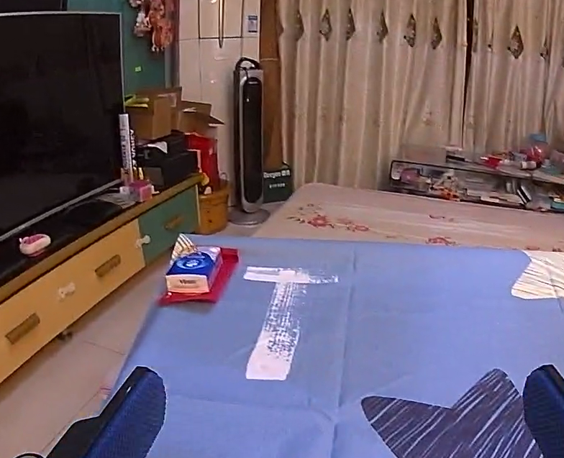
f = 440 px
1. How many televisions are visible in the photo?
One television
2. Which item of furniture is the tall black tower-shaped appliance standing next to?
The tall black appliance is standing next to the long low cabinet with yellow and green drawers.
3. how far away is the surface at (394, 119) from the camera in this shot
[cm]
282 cm
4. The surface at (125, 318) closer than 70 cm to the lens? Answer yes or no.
No
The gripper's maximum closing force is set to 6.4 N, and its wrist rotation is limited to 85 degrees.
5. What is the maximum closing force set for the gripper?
The maximum closing force is set to 6.4 N.
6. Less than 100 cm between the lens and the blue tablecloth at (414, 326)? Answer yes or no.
Yes
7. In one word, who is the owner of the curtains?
Unknown
